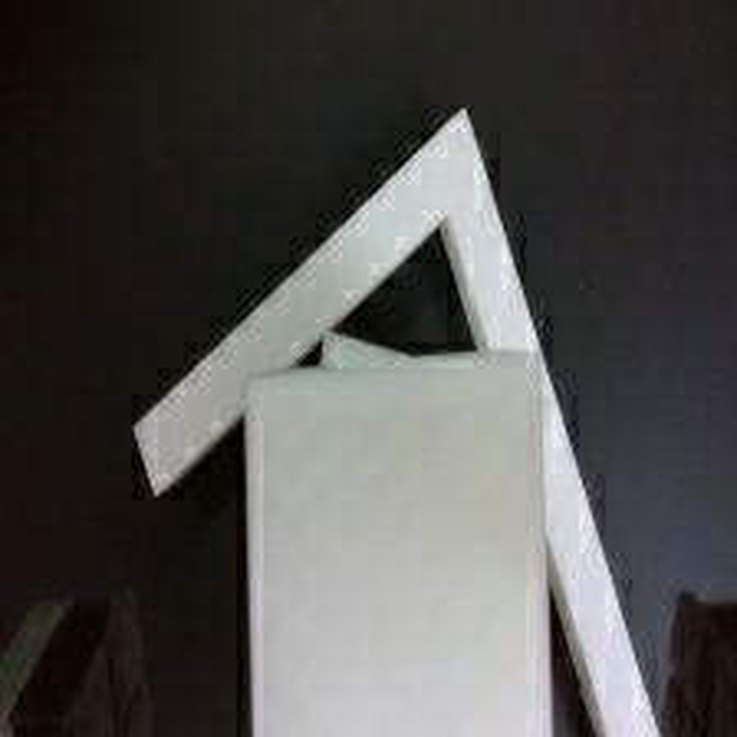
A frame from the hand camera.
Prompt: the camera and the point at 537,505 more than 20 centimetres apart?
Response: no

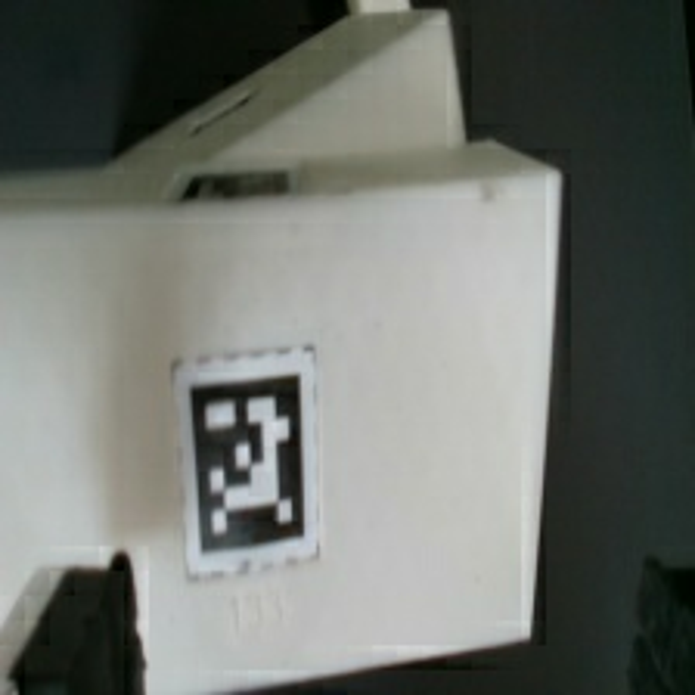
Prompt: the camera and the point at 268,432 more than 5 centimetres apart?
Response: yes

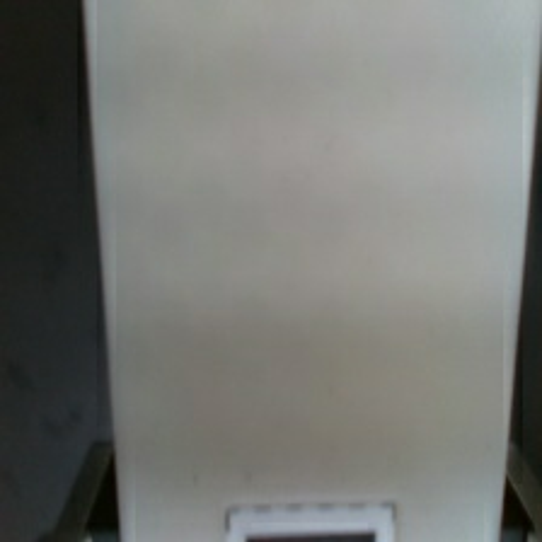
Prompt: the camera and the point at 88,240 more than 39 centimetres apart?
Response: no

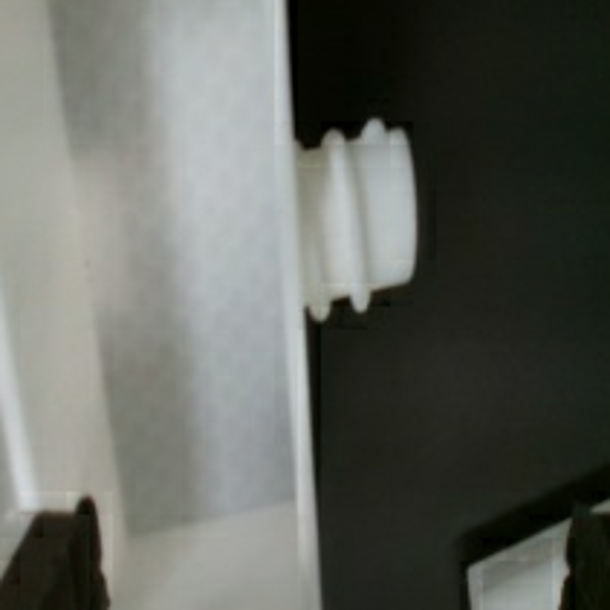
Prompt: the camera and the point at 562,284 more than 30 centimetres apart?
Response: no

